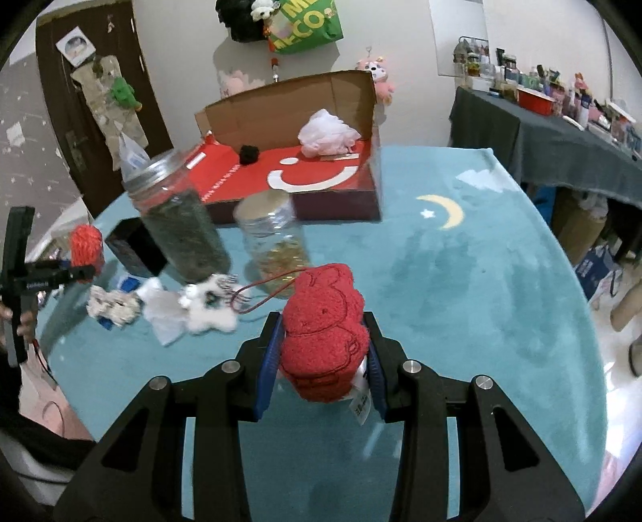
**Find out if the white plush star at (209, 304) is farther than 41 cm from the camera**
no

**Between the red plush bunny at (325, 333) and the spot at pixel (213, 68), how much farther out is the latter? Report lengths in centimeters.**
about 94.0 cm

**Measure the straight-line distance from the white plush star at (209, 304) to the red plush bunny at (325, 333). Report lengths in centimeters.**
about 13.3 cm

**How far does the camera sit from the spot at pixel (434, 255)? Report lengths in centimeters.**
about 20.0 cm

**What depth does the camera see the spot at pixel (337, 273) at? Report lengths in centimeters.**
about 12.2 cm

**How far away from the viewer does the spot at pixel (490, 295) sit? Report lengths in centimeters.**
about 15.7 cm

